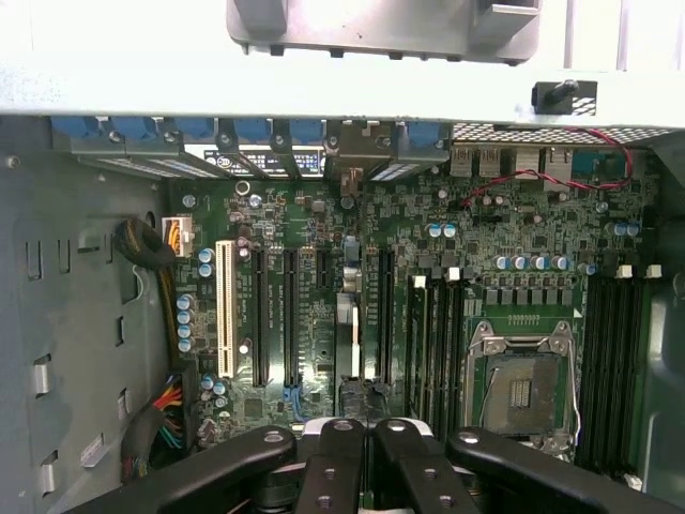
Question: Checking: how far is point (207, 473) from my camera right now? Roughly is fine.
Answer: 80 millimeters

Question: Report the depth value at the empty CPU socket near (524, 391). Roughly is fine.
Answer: 290 millimeters

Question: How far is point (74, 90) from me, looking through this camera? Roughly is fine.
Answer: 114 millimeters

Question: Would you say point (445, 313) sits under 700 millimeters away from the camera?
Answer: yes

